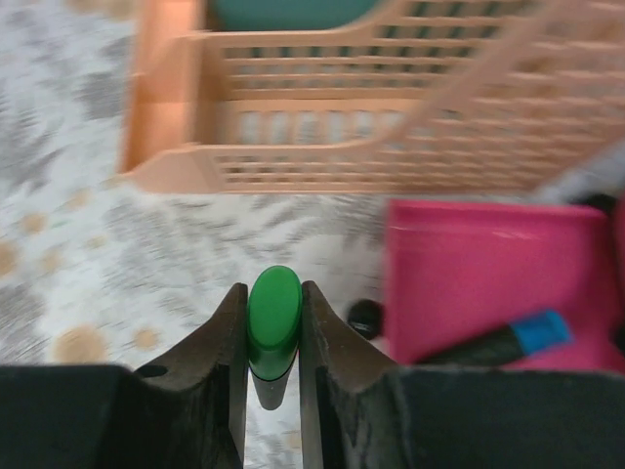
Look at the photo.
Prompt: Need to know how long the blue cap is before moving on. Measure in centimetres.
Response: 3.4

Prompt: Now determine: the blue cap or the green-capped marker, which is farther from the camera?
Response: blue cap

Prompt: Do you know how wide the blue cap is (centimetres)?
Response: 2.3

